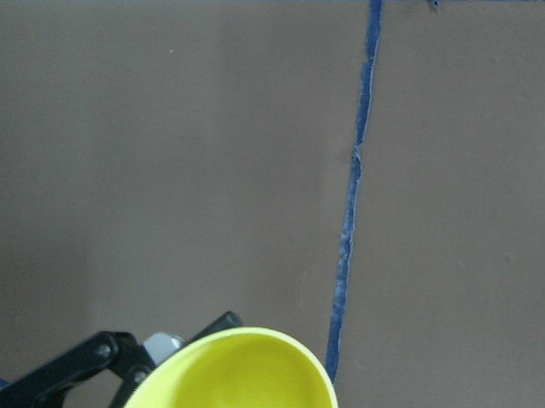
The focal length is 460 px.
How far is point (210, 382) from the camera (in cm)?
19.1
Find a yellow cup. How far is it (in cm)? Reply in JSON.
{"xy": [242, 376], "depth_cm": 19.6}
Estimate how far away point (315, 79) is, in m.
0.34
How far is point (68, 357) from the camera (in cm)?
20.0
